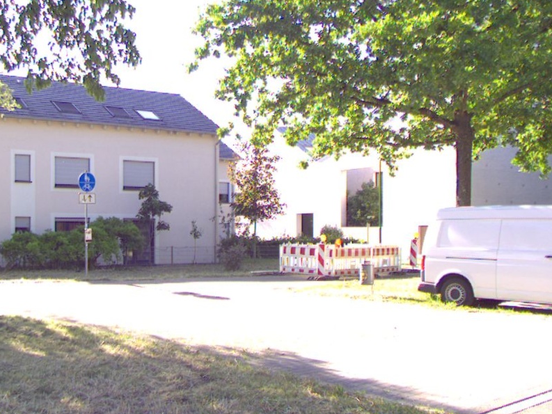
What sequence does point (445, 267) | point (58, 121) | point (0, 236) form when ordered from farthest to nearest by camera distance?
point (58, 121)
point (0, 236)
point (445, 267)

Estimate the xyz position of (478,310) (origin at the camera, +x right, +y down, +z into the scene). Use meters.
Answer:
(3.65, 1.86, 13.69)

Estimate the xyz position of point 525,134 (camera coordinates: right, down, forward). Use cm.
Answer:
(905, -257, 2804)

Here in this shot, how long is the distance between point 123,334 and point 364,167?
167ft

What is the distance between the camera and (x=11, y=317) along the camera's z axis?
9.88m

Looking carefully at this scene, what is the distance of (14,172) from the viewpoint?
30.7 m

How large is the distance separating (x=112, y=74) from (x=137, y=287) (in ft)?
35.5

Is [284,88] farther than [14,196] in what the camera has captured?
No

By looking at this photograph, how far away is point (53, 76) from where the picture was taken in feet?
26.7

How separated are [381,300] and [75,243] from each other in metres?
17.8

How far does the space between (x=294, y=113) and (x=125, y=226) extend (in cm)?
948

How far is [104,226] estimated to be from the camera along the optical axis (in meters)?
30.3

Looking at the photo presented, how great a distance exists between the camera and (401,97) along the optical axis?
18.5m

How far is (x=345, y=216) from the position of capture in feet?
183

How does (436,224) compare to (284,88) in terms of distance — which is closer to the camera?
(436,224)

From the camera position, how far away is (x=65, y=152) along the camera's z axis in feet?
106

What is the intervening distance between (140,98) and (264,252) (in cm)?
1176

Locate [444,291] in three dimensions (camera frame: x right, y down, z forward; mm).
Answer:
(3606, 1806, 16190)

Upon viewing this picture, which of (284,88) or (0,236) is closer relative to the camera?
(284,88)

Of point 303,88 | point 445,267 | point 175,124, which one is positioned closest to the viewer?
point 445,267

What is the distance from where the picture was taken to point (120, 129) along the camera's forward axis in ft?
112

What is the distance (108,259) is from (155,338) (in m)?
21.5

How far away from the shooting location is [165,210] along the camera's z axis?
35.8m
